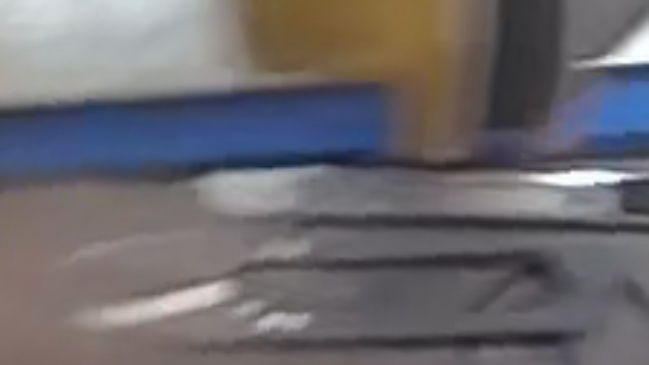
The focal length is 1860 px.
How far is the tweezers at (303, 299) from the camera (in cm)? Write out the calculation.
Opposite edges: (71, 285), (601, 299)
Actual size across the view ≈ 10.4 cm
Size in pixels = √((601 - 71)² + (299 - 285)²) = 530 px
Depth = focal length · actual size / size in pixels = 1860 · 10.4 / 530 = 36.5 cm
